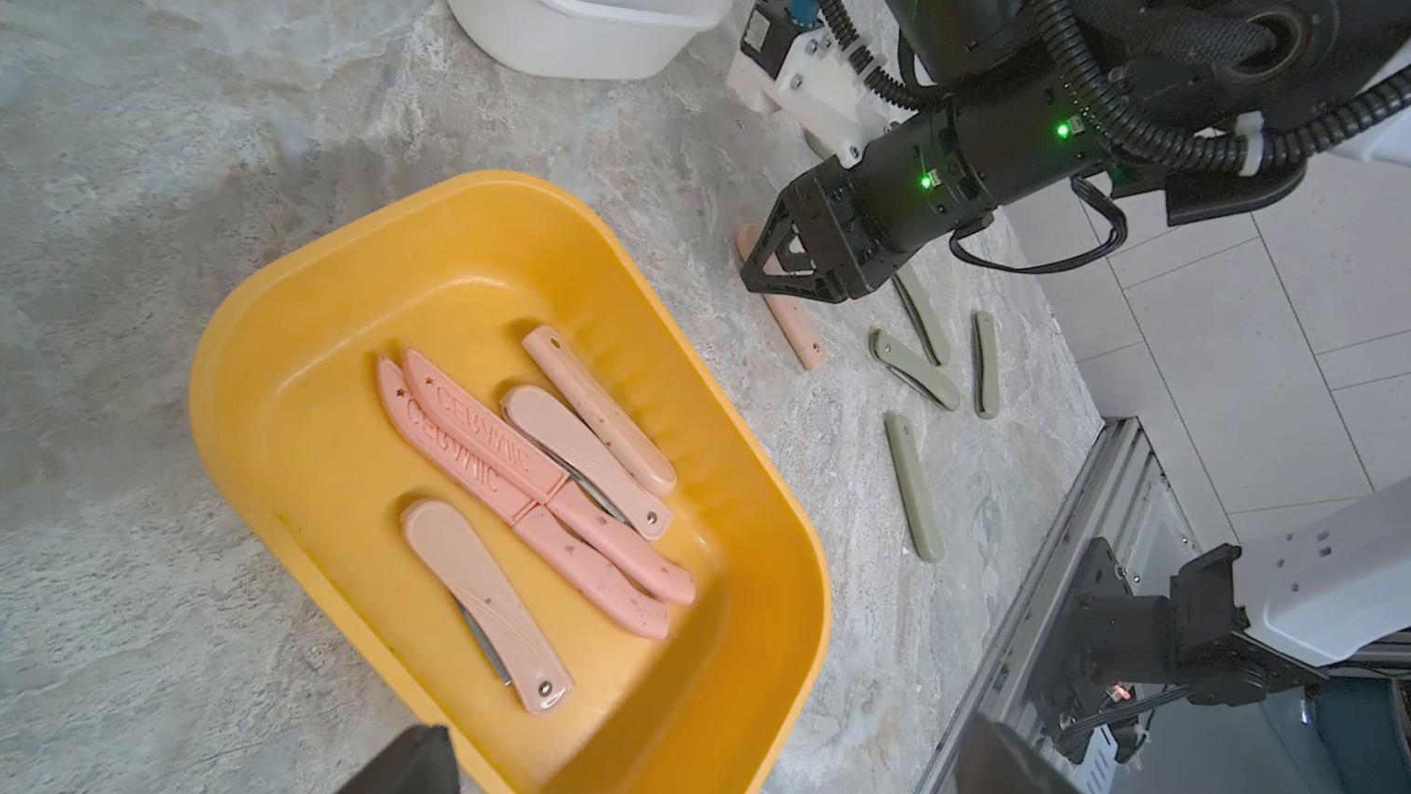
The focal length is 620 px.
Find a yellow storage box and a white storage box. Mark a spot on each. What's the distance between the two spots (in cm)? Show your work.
Yellow storage box: at (310, 271), depth ≈ 19.4 cm
White storage box: at (579, 38), depth ≈ 30.7 cm
Offset across the image ≈ 13.9 cm
Depth offset = 30.7 - 19.4 = 11.3 cm
Distance = √(offset across the image² + depth offset²) = √(13.9² + 11.3²) = 17.9 cm
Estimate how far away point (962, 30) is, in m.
0.239
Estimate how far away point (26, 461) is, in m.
0.191
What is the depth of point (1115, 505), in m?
0.599
